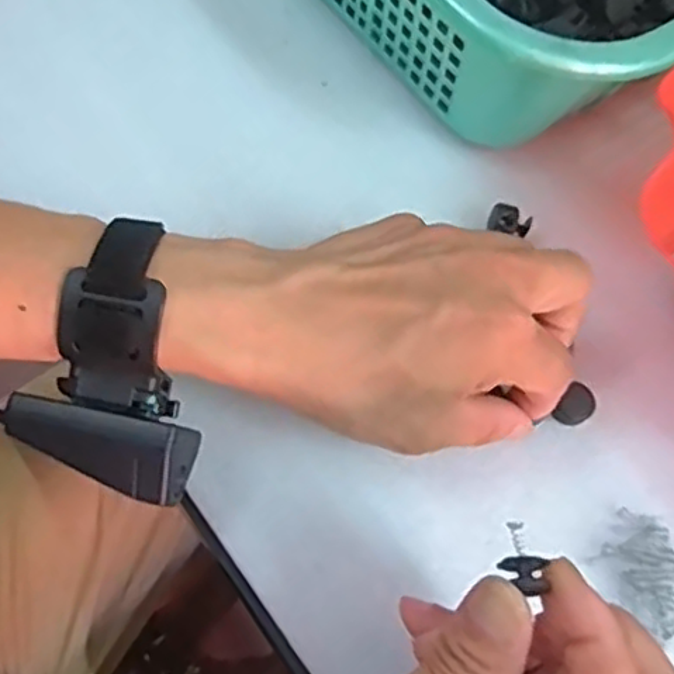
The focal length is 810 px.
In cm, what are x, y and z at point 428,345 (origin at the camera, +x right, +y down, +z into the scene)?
(2.9, 0.1, 28.4)

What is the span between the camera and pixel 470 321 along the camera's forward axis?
0.939 feet

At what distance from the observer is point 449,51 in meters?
0.364

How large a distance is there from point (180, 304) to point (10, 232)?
0.069 m

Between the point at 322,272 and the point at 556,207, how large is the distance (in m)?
0.161

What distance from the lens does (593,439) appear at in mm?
373

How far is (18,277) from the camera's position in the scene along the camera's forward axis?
0.265 m

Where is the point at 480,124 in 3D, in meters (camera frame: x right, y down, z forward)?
(0.067, -0.106, 0.400)

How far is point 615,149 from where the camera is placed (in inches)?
16.84

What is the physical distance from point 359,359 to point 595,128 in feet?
0.744

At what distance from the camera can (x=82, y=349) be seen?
27.5 cm

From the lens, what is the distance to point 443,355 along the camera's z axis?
0.286 meters

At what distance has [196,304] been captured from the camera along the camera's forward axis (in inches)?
10.75

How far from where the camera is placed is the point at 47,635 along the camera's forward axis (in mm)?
447

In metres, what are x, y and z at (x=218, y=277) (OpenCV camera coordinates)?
(-0.043, -0.022, 0.284)
